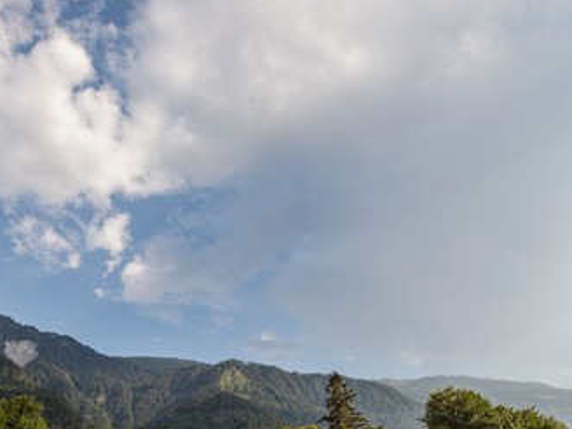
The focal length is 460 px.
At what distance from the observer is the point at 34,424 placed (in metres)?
67.4

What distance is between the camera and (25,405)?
68535 mm

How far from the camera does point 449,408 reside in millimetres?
78914

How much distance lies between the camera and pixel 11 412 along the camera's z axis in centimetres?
6666
